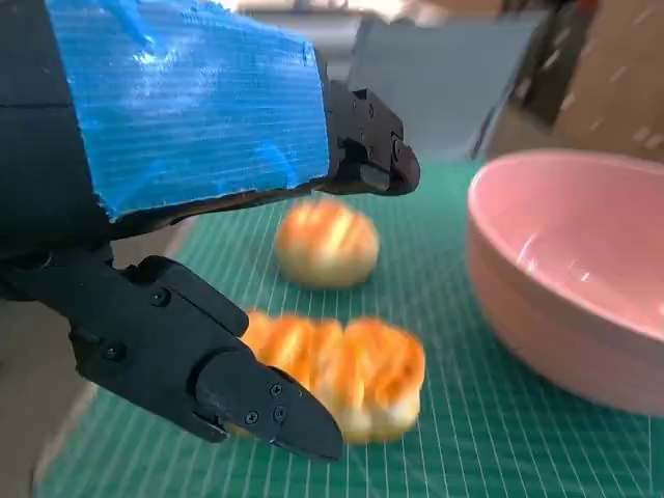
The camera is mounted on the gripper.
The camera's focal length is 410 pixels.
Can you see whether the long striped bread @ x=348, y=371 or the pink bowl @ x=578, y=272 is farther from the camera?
the pink bowl
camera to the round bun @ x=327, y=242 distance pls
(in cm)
roughly 28.8 cm
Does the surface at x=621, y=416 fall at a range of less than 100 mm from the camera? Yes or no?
no
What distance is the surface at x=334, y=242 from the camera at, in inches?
roughly 11.4 in
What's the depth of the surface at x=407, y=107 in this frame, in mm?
roughly 1009 mm
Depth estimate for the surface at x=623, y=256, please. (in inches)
roughly 11.9 in
